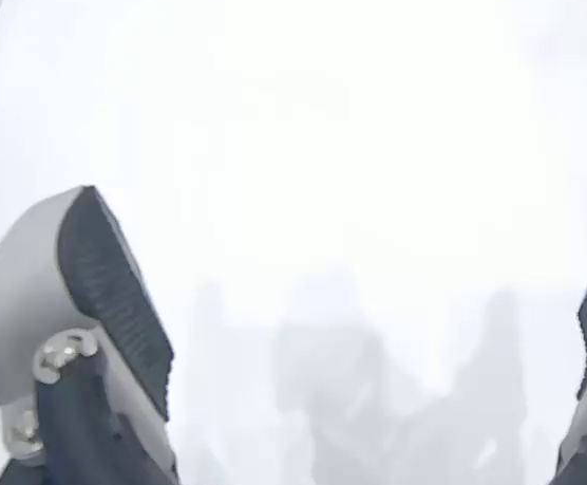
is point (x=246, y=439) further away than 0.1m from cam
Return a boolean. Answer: True
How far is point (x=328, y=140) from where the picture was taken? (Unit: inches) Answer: ~9.3in.
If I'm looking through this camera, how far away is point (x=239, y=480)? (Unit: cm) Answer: ~19.7cm.
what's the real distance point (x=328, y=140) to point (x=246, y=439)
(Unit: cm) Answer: ~13.3cm.
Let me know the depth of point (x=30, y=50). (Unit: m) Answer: ~0.312m.
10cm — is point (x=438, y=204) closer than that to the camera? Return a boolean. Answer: False
